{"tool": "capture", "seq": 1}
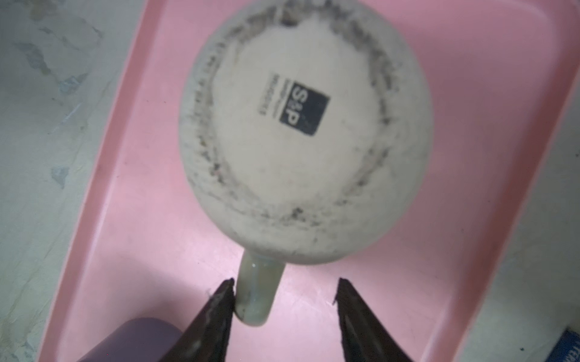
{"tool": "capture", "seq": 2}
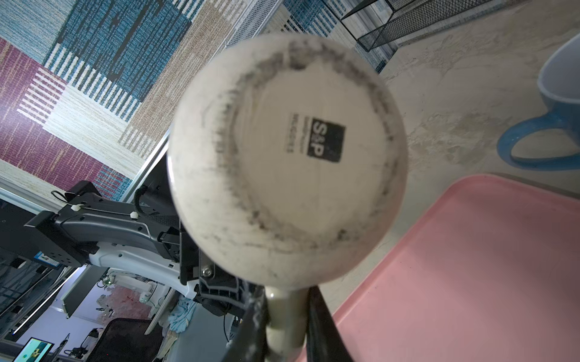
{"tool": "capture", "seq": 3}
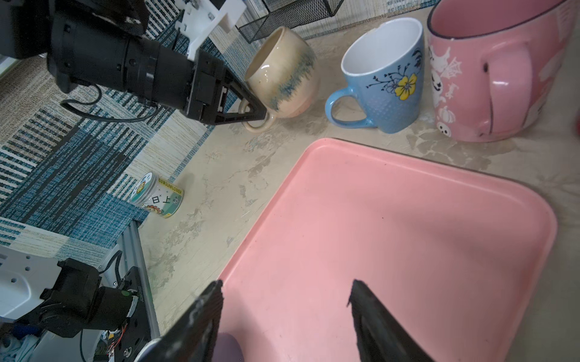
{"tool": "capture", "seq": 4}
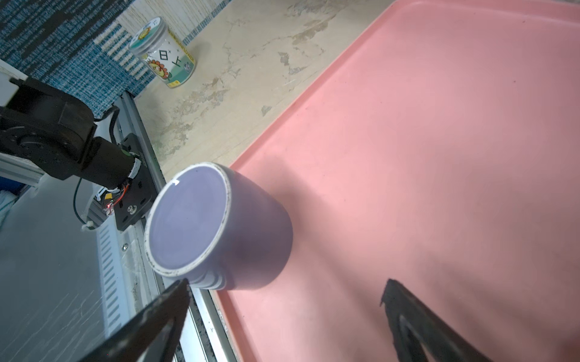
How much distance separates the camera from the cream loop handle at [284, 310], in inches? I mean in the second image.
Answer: around 2.6in
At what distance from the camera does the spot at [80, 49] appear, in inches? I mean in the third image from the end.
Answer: around 20.6in
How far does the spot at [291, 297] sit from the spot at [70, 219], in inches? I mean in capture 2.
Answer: around 15.5in
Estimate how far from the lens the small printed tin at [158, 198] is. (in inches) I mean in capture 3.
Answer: around 19.0in
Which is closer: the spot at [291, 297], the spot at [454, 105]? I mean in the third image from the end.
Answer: the spot at [291, 297]
